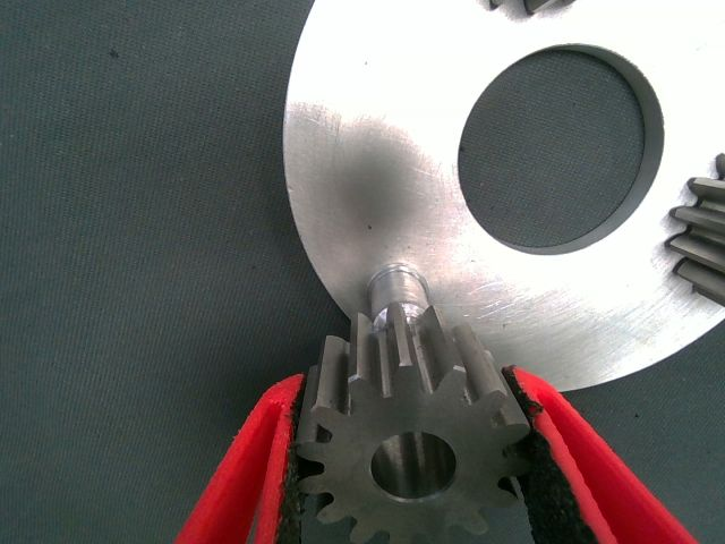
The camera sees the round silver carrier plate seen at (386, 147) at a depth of 10.4 cm.
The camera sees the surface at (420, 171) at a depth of 10.7 cm.
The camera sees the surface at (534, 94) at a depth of 10.6 cm.
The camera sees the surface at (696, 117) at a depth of 10.2 cm.
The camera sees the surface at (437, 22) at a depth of 9.5 cm.
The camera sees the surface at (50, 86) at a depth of 10.7 cm.
